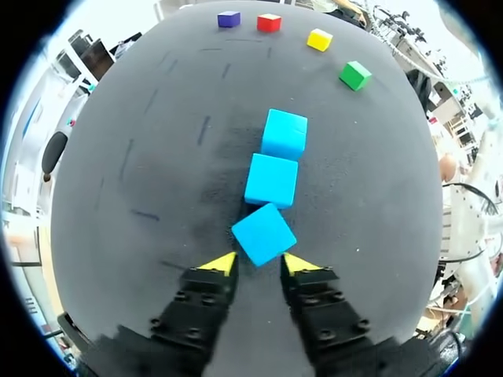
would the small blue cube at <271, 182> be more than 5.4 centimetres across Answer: No
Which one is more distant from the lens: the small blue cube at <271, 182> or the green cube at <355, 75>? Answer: The green cube
